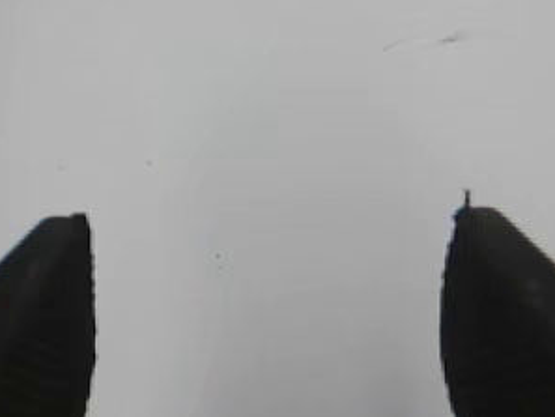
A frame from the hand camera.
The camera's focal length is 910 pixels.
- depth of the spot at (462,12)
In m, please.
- Around 0.395 m
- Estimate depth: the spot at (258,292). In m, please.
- Around 0.342 m
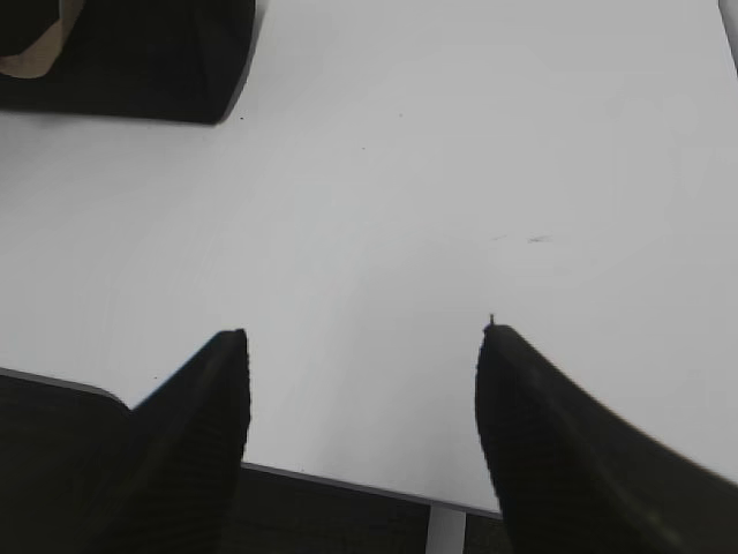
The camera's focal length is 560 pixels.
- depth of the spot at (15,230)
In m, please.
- Around 0.376 m
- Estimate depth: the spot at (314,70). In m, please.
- Around 0.461 m
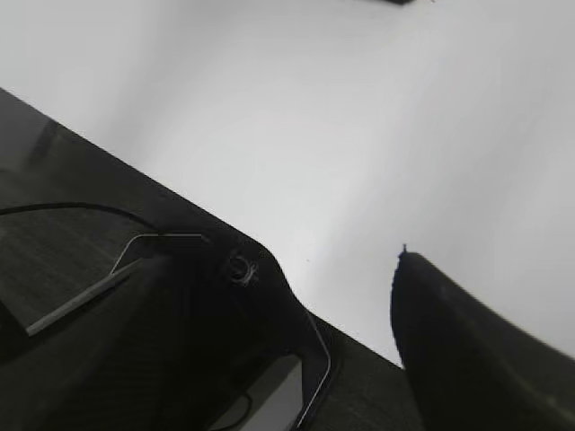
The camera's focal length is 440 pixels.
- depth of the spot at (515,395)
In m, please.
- Around 0.063 m
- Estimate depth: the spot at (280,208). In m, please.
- Around 0.351 m
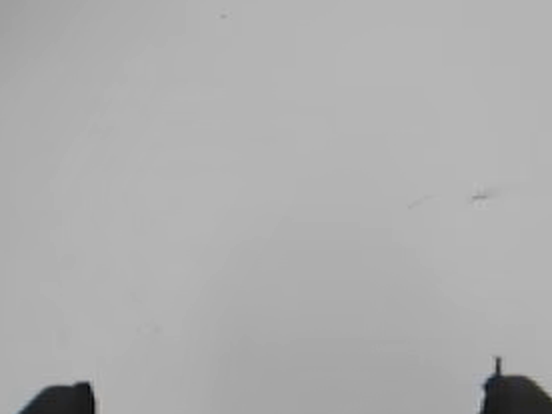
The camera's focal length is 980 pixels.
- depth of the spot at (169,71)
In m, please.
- Around 0.431 m
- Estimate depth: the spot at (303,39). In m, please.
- Around 0.441 m
